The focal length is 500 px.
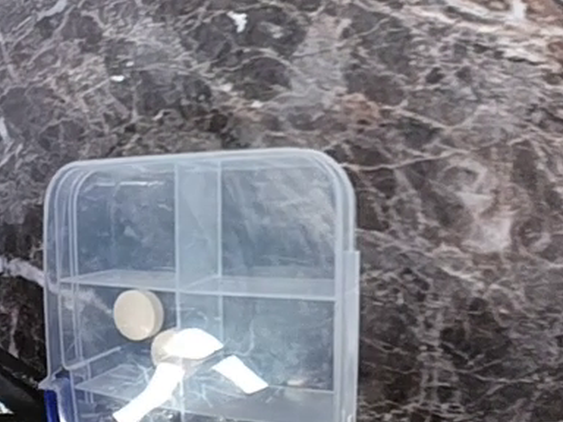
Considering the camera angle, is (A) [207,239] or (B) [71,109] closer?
(A) [207,239]

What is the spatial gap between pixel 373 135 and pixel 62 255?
0.07m

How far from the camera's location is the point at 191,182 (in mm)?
99

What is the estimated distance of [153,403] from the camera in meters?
0.10

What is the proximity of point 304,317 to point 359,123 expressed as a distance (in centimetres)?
4.1

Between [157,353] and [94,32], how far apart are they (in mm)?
86

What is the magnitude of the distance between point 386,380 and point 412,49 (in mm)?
70

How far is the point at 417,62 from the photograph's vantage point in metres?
0.10

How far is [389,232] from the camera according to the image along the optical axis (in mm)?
102

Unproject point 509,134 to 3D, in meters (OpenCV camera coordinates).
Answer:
(0.046, -0.015, 0.094)

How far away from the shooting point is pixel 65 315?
0.10m

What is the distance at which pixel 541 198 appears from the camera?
92 mm

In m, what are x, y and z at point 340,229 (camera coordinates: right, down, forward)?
(0.011, 0.003, 0.089)

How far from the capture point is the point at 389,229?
0.10 m

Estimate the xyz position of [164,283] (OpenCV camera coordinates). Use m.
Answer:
(-0.024, 0.015, 0.102)

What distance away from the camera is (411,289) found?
10.0 centimetres

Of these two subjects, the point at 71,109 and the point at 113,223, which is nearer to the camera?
the point at 113,223

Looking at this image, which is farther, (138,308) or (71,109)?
(71,109)

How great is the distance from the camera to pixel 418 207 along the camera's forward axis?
0.10 m

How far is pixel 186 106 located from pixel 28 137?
0.176 feet
